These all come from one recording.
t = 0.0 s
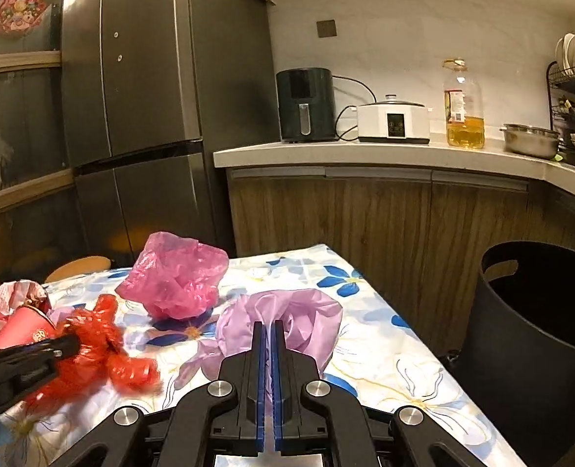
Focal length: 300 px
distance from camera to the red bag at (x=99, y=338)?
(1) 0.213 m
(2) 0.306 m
1
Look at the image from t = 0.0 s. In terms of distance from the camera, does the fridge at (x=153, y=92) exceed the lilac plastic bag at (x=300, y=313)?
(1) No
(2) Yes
2
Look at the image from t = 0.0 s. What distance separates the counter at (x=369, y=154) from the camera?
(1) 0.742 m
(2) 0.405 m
1
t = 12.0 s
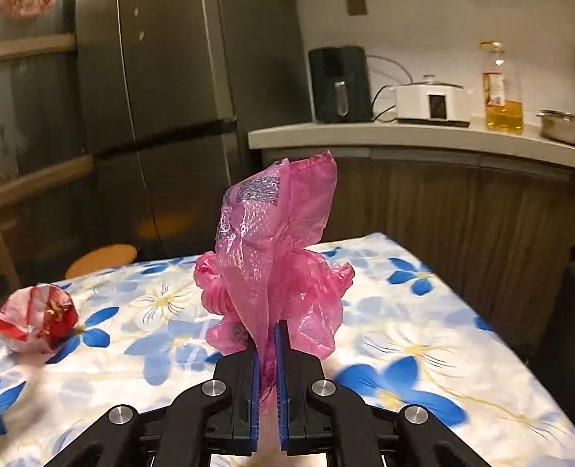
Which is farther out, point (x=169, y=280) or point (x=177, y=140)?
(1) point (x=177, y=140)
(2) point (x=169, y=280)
1
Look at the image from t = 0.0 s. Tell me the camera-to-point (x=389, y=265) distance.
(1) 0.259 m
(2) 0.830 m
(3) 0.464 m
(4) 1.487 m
2
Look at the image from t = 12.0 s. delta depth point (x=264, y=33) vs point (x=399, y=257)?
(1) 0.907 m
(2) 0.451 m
2
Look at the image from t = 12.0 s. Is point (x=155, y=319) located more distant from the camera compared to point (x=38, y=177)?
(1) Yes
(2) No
2
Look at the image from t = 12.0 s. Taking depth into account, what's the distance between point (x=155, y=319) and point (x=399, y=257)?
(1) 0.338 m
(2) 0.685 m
1
